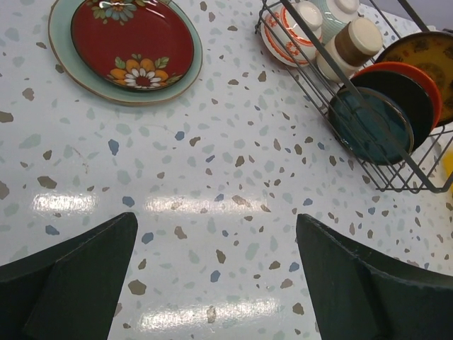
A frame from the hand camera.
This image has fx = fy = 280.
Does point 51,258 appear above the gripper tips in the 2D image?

no

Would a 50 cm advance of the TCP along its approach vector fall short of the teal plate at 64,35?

no

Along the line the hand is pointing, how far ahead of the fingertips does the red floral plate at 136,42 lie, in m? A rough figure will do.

0.31 m

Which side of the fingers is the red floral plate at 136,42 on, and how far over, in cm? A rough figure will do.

left 12 cm

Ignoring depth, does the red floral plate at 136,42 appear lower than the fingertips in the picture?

no

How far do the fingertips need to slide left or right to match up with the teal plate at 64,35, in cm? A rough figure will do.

left 20 cm

